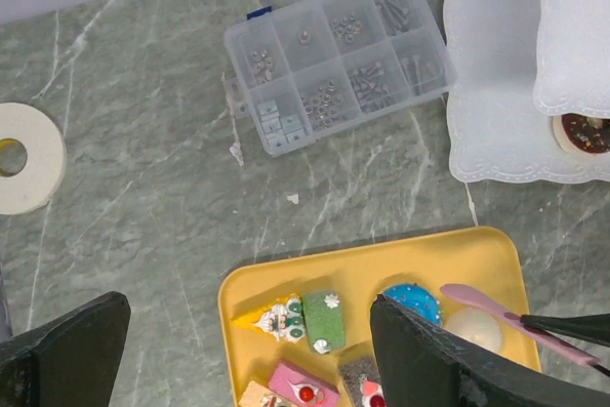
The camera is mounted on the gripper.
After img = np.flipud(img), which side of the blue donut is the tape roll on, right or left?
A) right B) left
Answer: B
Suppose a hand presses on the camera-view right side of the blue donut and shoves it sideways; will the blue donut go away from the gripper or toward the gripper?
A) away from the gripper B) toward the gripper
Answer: B
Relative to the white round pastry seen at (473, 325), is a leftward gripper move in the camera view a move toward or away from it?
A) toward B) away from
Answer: B
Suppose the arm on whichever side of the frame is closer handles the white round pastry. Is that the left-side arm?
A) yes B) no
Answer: B
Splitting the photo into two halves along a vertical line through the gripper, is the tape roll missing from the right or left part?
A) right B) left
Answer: A
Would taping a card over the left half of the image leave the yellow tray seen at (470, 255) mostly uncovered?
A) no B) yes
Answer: B
